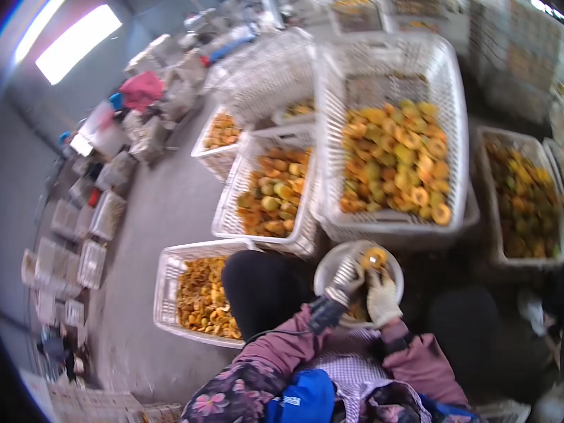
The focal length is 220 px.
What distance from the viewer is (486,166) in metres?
0.438

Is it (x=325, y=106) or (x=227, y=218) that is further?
(x=227, y=218)

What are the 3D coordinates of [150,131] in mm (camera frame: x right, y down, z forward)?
(-1750, -1035, 2305)

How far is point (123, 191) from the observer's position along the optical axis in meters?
2.120

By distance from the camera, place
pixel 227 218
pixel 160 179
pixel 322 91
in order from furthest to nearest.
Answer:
1. pixel 160 179
2. pixel 227 218
3. pixel 322 91

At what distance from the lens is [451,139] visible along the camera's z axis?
1.346ft

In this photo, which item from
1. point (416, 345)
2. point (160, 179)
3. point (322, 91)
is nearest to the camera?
point (416, 345)

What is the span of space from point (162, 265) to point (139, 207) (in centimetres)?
130.4

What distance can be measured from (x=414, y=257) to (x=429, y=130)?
52.2 cm

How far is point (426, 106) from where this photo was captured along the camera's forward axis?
20.85 inches

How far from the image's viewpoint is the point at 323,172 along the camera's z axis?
0.528m

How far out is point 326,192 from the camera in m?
0.536

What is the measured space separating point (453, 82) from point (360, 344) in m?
0.657

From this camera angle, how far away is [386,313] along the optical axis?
1.075 feet

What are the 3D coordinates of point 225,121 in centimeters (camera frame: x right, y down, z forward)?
(-34.7, -53.0, 117.9)

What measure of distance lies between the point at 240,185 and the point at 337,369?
2.552 ft

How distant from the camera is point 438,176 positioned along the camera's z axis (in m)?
0.460

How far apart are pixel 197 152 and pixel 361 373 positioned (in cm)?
118.7

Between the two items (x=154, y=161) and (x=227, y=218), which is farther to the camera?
(x=154, y=161)

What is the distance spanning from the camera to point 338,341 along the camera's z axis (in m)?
0.403

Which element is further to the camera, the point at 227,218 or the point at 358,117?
the point at 227,218

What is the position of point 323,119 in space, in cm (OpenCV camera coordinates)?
(9.8, -22.9, 49.4)

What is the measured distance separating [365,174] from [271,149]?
519 millimetres
